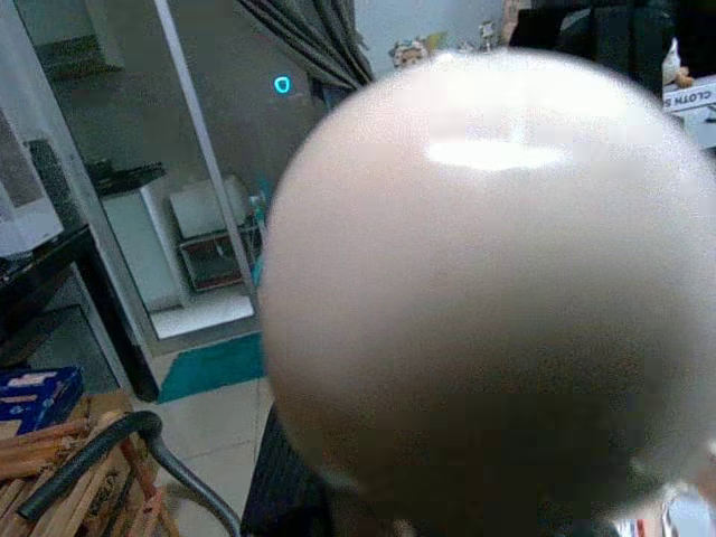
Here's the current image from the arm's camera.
estimated depth of point column 72, row 375 - 93.8 cm
point column 676, row 298 depth from viewpoint - 7.4 cm
point column 671, row 413 z distance from camera - 8.1 cm
point column 342, row 140 → point column 621, row 210 length - 4.9 cm
depth to point column 342, row 140 - 8.6 cm
